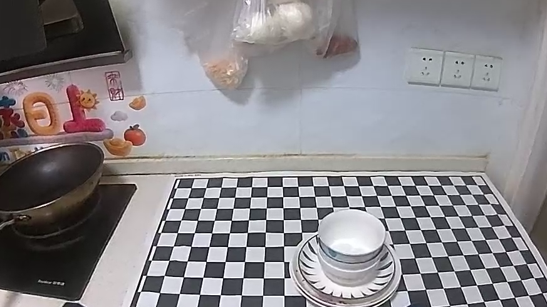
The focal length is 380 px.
The plain white bowl at pixel (350, 237) measures 12.0 centimetres across.
The scene depth at the plain white bowl at pixel (350, 237) is 66.5 centimetres.
